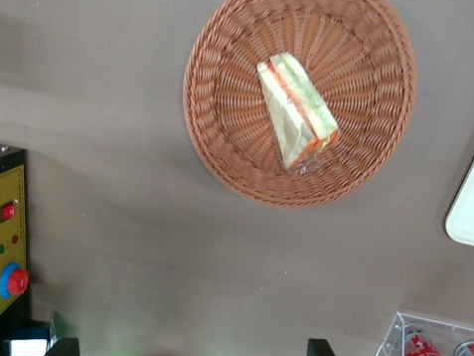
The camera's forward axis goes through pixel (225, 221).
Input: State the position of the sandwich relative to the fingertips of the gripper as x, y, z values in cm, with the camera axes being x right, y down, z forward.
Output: 9.5, -17.9, 28.4
